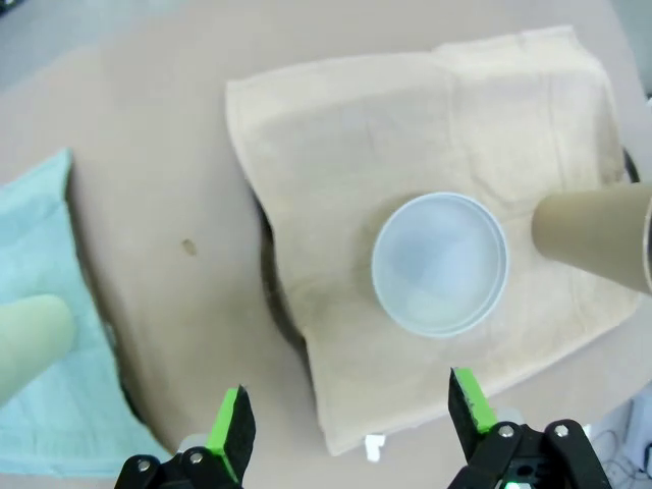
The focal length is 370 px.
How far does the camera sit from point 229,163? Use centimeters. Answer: roughly 30.0 cm
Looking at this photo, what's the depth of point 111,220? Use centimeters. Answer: roughly 28.8 cm
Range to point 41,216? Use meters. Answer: roughly 0.253 m
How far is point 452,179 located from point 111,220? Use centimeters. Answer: roughly 31.6 cm
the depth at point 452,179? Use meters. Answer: roughly 0.335 m
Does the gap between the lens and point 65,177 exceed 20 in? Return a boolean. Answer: false
